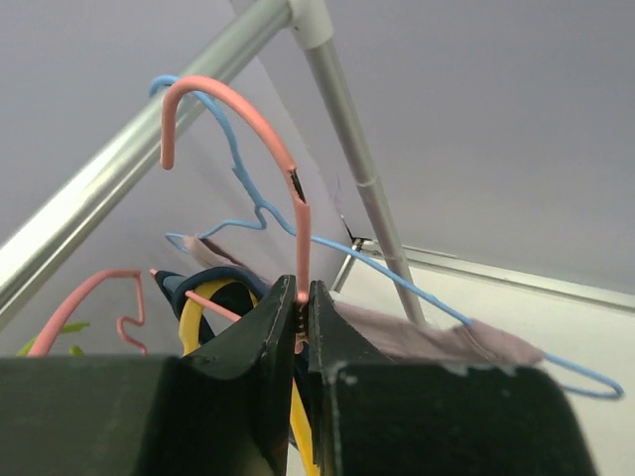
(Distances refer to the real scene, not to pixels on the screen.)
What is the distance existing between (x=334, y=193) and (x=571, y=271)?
402 mm

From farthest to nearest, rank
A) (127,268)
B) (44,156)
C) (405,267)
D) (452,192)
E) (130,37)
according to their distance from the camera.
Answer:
(452,192)
(405,267)
(127,268)
(130,37)
(44,156)

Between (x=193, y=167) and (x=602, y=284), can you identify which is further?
(x=602, y=284)

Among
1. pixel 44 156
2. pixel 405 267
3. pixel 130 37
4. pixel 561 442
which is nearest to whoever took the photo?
pixel 561 442

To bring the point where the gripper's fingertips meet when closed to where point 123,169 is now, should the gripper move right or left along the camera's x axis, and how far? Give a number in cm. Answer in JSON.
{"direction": "left", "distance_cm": 7.2}

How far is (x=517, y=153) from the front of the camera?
0.468 meters

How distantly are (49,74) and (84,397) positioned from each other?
1.262 ft

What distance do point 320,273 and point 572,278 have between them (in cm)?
41.5

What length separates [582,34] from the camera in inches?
13.23

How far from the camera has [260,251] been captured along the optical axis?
58.3cm

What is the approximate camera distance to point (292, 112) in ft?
1.912

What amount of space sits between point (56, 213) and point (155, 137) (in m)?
0.049

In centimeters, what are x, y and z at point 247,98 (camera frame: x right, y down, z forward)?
(-9.0, -19.0, 51.5)

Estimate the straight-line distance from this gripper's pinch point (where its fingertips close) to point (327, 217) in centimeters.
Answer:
58.2

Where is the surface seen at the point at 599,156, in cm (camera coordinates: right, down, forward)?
(31.1, -9.4, 42.2)

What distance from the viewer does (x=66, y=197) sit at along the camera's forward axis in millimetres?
144

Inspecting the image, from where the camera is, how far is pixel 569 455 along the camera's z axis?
0.029 m

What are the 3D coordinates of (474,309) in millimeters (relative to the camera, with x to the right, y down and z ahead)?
(258, 109, 630)

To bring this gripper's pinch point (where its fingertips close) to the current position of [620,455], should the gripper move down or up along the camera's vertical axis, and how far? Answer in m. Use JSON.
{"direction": "down", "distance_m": 0.237}

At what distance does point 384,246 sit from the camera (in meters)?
0.414

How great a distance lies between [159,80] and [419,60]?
0.342 m

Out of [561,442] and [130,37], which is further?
[130,37]

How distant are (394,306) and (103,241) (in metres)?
0.475

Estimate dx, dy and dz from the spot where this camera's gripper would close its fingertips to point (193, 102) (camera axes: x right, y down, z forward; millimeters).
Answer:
(-49, -80, 25)

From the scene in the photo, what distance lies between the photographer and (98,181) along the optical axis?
0.150 metres

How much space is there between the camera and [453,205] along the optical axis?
60.4cm

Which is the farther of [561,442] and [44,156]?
[44,156]
